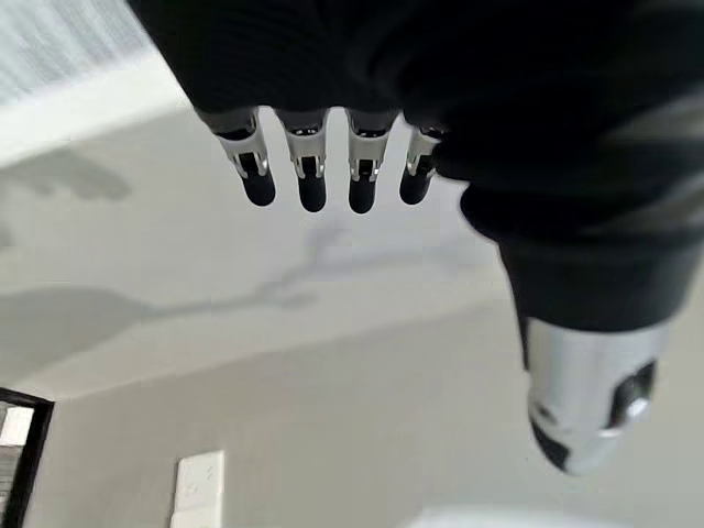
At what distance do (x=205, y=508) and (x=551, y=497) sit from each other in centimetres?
53.1

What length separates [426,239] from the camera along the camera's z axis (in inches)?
18.90

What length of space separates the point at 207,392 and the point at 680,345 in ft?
2.663

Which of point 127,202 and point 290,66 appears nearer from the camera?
point 290,66

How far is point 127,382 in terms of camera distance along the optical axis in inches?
27.76

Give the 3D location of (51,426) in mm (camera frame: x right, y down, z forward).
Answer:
(-634, 294, 704)

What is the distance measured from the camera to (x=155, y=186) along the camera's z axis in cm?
34.3

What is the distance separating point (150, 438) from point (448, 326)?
1.956 ft

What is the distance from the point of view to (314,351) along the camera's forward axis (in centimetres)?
66.7

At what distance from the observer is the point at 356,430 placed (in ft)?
1.895

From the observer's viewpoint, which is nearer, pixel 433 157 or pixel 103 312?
pixel 433 157

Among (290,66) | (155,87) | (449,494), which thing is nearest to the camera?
(290,66)

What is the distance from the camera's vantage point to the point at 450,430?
1.788 ft

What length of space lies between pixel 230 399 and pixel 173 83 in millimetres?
534

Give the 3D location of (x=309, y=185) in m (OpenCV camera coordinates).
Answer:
(-0.025, -0.050, 0.174)

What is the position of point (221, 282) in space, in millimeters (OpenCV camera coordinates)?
(-195, -2, 486)

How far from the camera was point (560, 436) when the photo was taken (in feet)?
0.264

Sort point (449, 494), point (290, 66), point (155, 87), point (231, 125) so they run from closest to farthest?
point (290, 66), point (231, 125), point (155, 87), point (449, 494)

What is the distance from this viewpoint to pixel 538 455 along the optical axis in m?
0.500

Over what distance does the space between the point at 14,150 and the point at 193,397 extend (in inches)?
19.71

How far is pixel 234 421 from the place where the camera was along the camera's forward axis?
63.0cm

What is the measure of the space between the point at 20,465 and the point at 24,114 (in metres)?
0.674

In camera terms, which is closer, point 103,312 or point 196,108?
point 196,108
